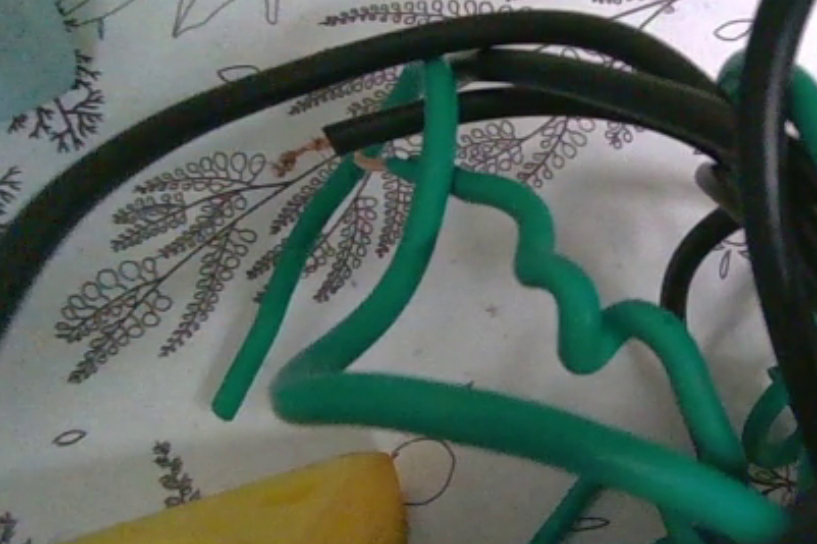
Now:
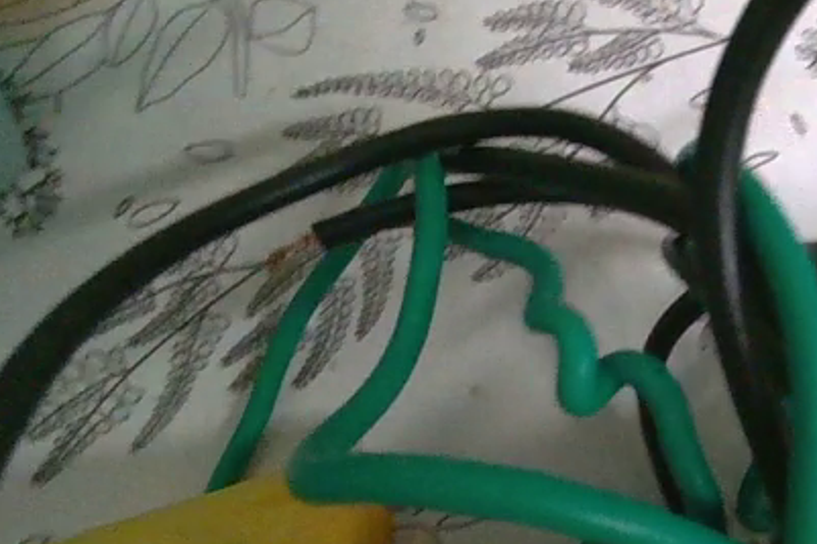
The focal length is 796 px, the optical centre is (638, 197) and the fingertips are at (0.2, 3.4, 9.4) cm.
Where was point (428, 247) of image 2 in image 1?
[436, 158]
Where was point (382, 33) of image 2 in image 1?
out of view
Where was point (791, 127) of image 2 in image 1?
out of view
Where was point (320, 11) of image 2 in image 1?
out of view
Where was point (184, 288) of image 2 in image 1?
[214, 203]
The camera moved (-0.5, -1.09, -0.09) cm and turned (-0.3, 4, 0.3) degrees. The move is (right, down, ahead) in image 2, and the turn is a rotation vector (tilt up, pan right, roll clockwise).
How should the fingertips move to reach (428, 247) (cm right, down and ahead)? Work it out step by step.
In image 1: (436, 158)
Lens distortion: small
Without the rotation = (436, 158) rotated by (0.3, -4, -0.3) degrees = (375, 154)
Disparity in y = 154 - 247 = -93 px
Pixels from centre = 154 - 197 = -43 px
Depth = (focal length * move down - pixels from centre * move ahead) / disparity = (796 * (-1.09) - (-43) * (-0.09)) / (-93) = (-867.64 - 3.87) / (-93) = -871.51 / (-93) = 9.4 cm
Right of the camera = (x - centre x) * depth / focal length = (428 - 638) * 9.4 / 796 = -2.5 cm
Down from the camera = (y - centre y) * depth / focal length = (247 - 197) * 9.4 / 796 = 0.6 cm
Offset = (right, down, depth) - fingertips = (-2.5, 0.6, 9.4) - (0.2, 3.4, 9.4) = (-2.7, -2.8, 0.0) cm
Between the fingers? no
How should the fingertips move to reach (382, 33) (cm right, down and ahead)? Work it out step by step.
In image 1: out of view, so can't triangulate
Depth by eye: about 11.3 cm
Right of the camera = (x - centre x) * depth / focal length = (382 - 638) * 11.3 / 796 = -3.6 cm
Down from the camera = (y - centre y) * depth / focal length = (33 - 197) * 11.3 / 796 = -2.3 cm
Offset = (right, down, depth) - fingertips = (-3.6, -2.3, 11.3) - (0.2, 3.4, 9.4) = (-3.8, -5.7, 1.9) cm
Between the fingers? no
